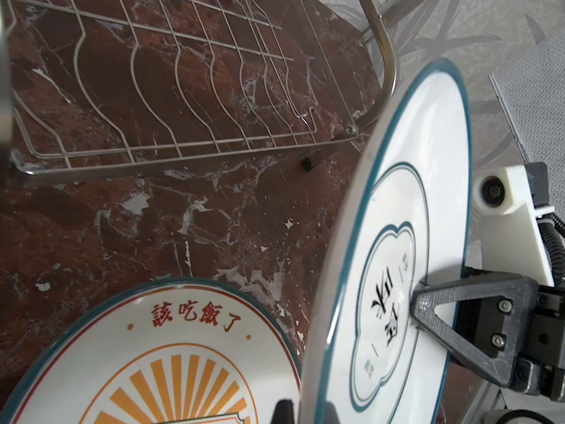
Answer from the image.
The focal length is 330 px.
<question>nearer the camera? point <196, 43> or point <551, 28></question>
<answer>point <196, 43></answer>
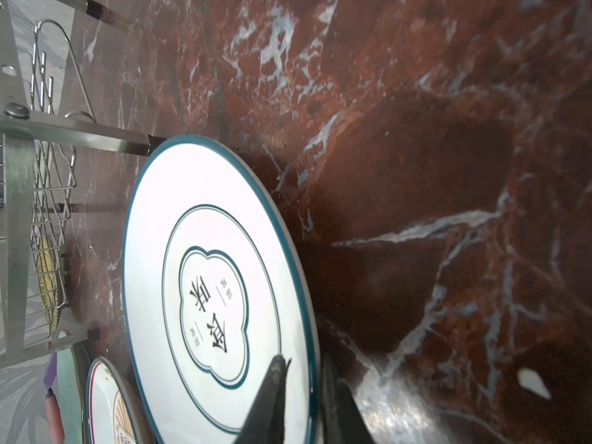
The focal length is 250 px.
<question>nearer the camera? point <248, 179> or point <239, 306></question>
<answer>point <248, 179></answer>
